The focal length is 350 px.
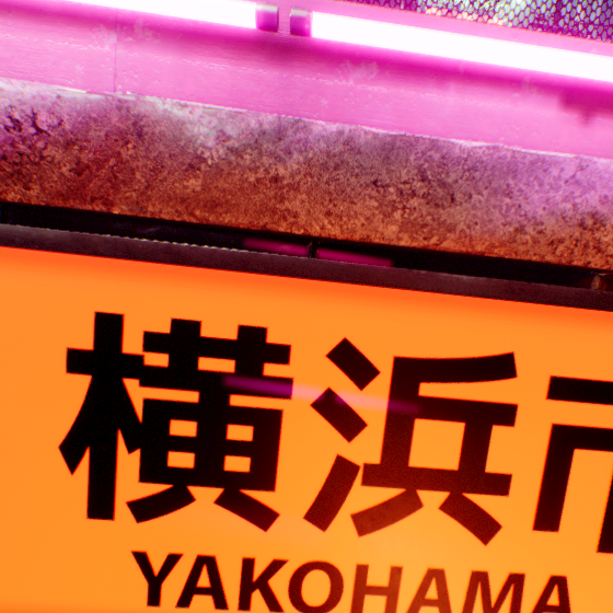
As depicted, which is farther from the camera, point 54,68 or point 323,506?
point 54,68

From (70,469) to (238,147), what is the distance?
4.49 feet

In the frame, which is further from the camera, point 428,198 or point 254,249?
point 254,249

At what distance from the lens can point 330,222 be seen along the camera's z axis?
4.11 feet

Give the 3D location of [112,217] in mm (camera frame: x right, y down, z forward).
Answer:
(-755, -346, 1405)

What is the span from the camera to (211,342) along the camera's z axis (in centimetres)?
134

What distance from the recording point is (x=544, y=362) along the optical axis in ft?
4.48

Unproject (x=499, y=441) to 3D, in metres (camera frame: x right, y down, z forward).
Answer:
(0.79, 0.56, 1.39)

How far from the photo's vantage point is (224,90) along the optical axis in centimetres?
171

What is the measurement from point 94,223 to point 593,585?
102 inches

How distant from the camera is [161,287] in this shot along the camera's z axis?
1323mm

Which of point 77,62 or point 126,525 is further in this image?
point 77,62

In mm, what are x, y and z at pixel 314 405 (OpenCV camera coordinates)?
(34, 392, 1370)

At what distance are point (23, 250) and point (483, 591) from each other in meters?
2.29

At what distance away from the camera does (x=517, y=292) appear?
1339 mm

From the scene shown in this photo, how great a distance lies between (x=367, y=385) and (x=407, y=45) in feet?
4.77

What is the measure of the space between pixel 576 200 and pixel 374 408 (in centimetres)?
108

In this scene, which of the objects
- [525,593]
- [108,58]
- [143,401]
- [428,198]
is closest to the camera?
[428,198]

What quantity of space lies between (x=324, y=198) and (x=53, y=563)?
1779 millimetres

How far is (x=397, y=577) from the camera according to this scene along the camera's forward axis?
1.44 m

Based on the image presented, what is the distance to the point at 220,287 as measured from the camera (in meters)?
1.33

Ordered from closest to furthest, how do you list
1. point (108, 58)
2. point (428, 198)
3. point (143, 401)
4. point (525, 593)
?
point (428, 198)
point (143, 401)
point (525, 593)
point (108, 58)

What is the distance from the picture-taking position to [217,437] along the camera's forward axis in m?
1.38
